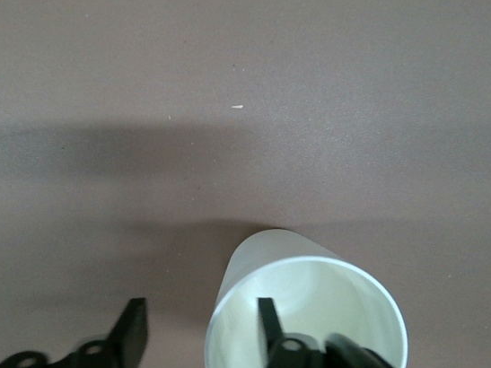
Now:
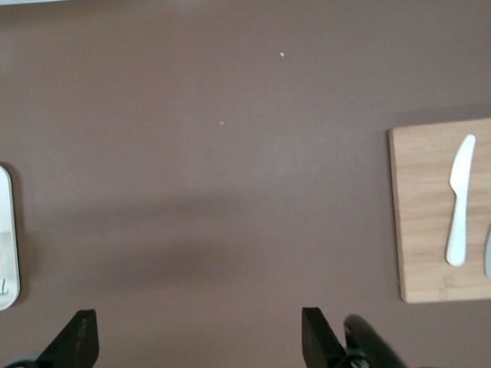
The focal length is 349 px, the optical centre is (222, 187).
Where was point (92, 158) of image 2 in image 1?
out of view
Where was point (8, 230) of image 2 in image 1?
out of view
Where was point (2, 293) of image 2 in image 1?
out of view
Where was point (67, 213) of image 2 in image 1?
out of view
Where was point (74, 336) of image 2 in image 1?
on the gripper
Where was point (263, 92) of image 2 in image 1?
[344, 44]
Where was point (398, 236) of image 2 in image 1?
out of view
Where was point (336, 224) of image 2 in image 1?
[460, 364]
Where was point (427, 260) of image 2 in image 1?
out of view
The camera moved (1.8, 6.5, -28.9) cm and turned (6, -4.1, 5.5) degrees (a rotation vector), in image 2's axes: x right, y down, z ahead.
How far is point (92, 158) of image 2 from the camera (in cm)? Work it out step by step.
In image 1: out of view, so can't triangulate
Estimated depth ≈ 50.5 cm
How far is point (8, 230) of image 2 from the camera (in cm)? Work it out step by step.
In image 1: out of view, so can't triangulate
Estimated depth ≈ 51.2 cm
